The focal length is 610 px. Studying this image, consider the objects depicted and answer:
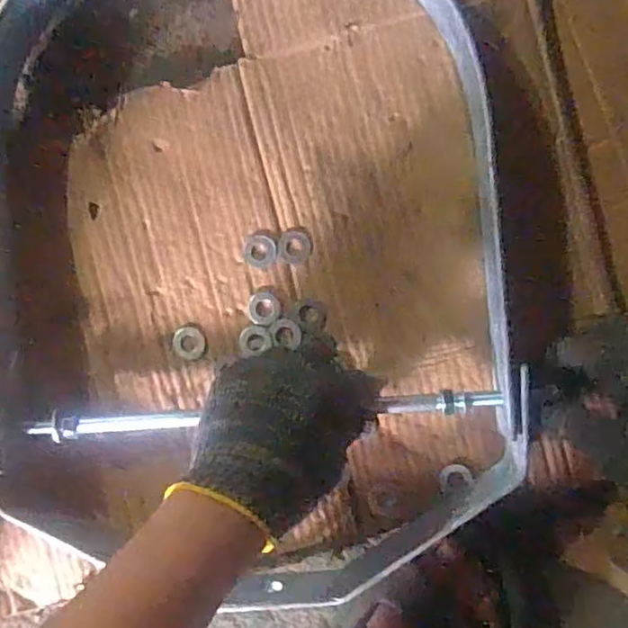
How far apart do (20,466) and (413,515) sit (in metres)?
0.296

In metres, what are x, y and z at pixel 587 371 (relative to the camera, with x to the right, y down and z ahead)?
(0.203, 0.043, 0.454)

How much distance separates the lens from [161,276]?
1.552 ft

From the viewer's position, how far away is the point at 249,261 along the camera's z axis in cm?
47.0

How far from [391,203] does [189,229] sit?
15.7 centimetres

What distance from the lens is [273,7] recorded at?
18.59 inches

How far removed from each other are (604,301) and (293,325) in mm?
231

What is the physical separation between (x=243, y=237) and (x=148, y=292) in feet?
0.279

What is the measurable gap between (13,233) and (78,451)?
0.569 feet

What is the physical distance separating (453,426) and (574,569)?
0.463 feet

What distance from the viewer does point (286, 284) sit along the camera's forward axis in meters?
0.469

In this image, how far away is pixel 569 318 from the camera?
459mm

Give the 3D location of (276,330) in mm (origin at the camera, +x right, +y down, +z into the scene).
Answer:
(-29, 13, 466)

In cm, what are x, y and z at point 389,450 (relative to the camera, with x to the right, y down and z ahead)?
(5.8, 10.5, 46.9)

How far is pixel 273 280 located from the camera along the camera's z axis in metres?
0.469

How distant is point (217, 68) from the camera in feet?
1.548

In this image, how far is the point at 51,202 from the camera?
0.484 m

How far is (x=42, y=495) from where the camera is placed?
0.455m
